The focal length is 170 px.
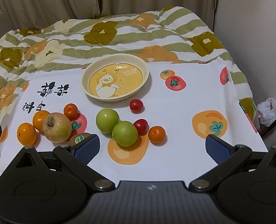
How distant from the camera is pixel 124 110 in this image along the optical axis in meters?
0.416

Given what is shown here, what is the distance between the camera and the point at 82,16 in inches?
47.70

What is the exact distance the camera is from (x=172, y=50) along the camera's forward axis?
828mm

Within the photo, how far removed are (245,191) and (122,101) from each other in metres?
0.397

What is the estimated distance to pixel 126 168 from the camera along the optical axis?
32.3cm

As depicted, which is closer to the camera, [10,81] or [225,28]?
[10,81]

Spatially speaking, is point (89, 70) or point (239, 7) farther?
point (239, 7)

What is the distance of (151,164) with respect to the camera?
0.324 metres

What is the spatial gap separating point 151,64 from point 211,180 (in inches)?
19.85

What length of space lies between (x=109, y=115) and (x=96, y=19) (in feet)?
3.593

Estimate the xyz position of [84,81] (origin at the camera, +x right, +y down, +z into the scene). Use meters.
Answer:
(-0.157, -0.088, 0.459)

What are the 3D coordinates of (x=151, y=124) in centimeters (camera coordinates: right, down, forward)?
(3.0, 2.9, 38.3)

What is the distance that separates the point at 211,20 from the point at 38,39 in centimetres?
157.7

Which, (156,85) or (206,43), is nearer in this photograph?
(156,85)

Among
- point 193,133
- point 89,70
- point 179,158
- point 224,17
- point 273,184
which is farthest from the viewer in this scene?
point 224,17

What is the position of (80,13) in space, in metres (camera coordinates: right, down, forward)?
(-0.519, -0.839, 1.187)

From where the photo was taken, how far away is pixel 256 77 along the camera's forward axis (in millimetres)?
802

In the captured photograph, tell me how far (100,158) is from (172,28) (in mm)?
1026

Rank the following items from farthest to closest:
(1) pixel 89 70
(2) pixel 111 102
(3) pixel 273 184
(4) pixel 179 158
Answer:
(1) pixel 89 70 → (2) pixel 111 102 → (4) pixel 179 158 → (3) pixel 273 184

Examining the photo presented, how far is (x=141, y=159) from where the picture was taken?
0.334m

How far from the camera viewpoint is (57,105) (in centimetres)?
44.6

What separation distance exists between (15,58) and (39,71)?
0.355 metres

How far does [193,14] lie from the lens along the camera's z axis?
983 millimetres
